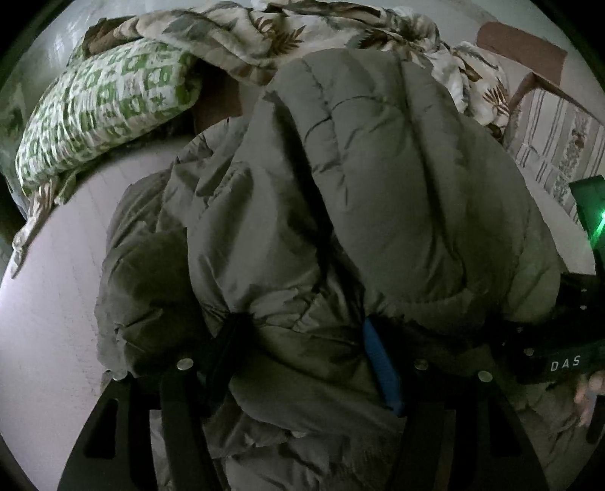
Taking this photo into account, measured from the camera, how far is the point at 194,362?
0.07 metres

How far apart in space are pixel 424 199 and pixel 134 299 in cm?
12.9

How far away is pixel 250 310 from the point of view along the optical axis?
101 millimetres

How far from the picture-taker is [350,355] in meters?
0.09

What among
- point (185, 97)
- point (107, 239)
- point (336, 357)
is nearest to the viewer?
point (336, 357)

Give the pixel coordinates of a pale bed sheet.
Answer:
[45, 309]

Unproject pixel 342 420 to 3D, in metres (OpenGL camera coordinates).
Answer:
(0.017, -0.065, -0.077)

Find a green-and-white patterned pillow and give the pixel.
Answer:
(101, 110)

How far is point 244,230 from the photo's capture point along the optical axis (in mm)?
100

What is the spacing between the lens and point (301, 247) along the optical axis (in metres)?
0.09

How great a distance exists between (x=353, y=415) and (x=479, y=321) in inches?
2.69

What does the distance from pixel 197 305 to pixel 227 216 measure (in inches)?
2.03

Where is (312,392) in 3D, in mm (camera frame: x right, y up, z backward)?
(4, -53, -82)

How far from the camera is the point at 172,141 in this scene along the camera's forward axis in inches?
14.20

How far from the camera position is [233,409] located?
0.10 metres

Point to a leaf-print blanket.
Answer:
(287, 38)

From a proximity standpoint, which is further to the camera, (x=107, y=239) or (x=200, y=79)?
(x=200, y=79)

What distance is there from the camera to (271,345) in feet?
0.31

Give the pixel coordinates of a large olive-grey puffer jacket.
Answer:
(378, 188)

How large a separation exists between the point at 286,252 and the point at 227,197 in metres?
0.04

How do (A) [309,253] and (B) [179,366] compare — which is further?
(A) [309,253]
